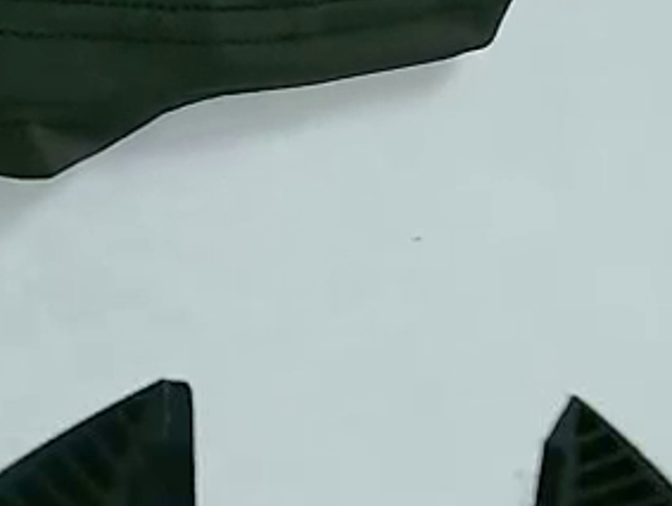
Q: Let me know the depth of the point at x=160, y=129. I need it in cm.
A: 22.9 cm
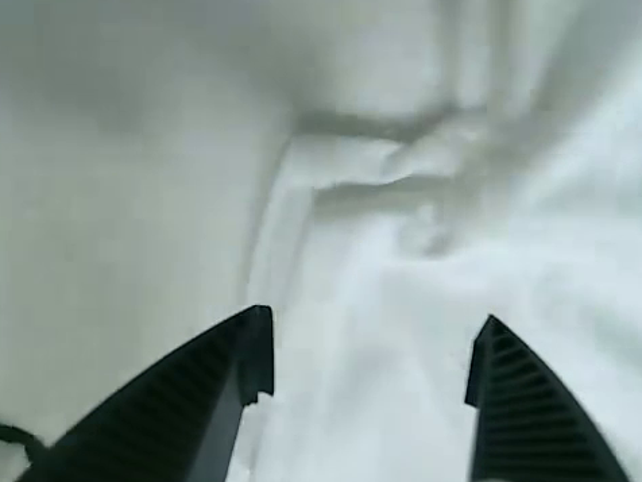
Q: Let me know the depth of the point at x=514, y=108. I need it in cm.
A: 15.6 cm
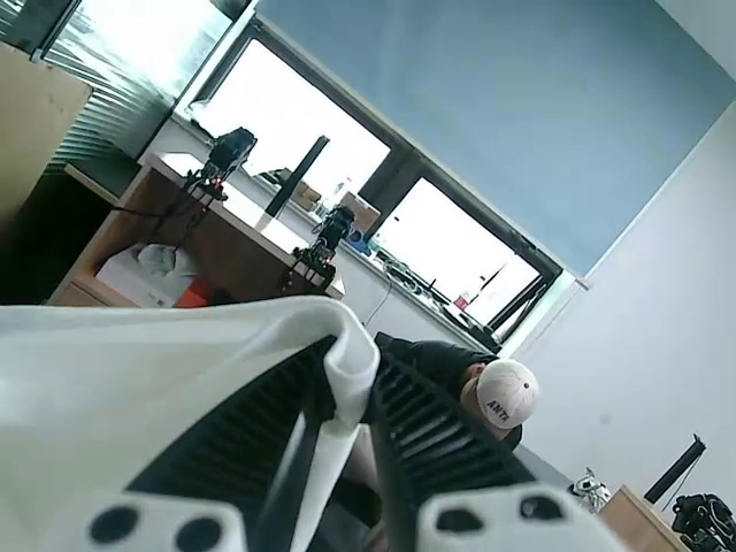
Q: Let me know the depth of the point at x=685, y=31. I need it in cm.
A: 233.8 cm
